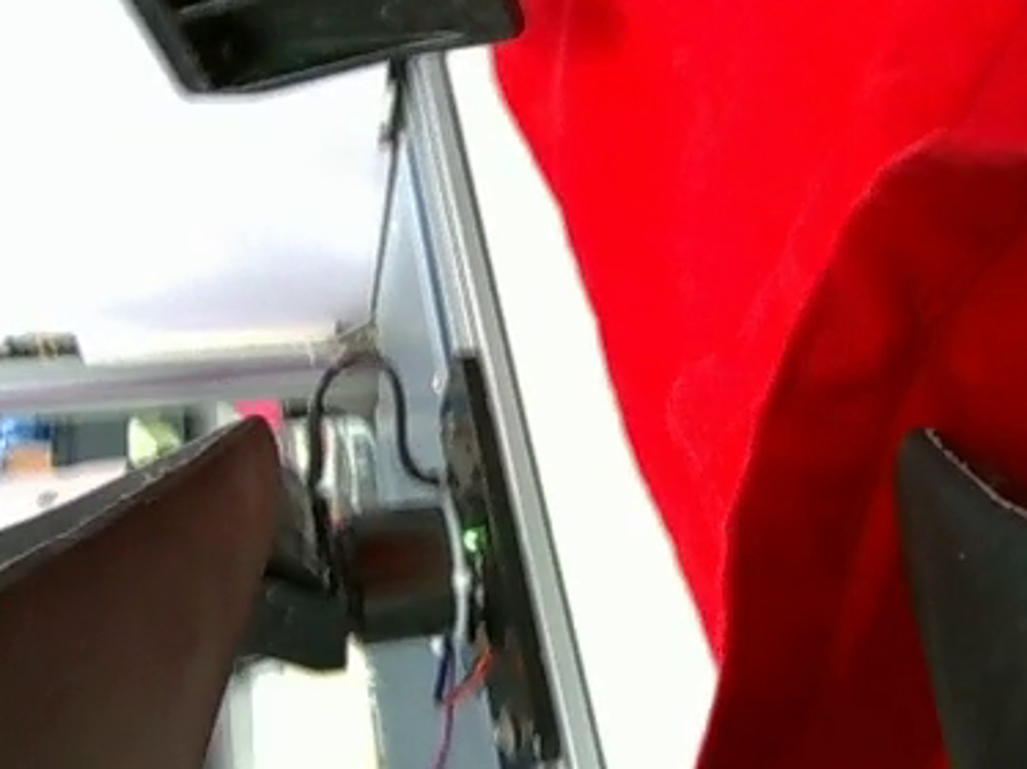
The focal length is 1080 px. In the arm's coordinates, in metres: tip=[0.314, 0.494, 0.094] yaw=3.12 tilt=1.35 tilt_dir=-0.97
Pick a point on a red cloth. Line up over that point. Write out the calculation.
Red cloth: at (1009, 64)
Spot straight below the gripper: (929, 440)
Error right in the picture ≈ 0.022 m
Error up in the picture ≈ 0.054 m
Picture right, in the arm's axes = (cos(yaw), sin(yaw)) = (cos(3.12), sin(3.12)) = (-1.000, 0.022)
Picture up, in the arm's axes = (-sin(yaw), cos(yaw)) = (-0.022, -1.000)
Move = error right · picture right + error up · picture up = 0.022 · (-1.000, 0.022) + 0.054 · (-0.022, -1.000) = (-0.023, -0.054) m
New position = tip + move = (0.314, 0.494) + (-0.023, -0.054) = (0.291, 0.440) m
Length of the move = √((-0.023)² + (-0.054)²) = 0.059 m
Lined up before moving (within 0.02 m)? 0.059 ≥ 0.02, so no
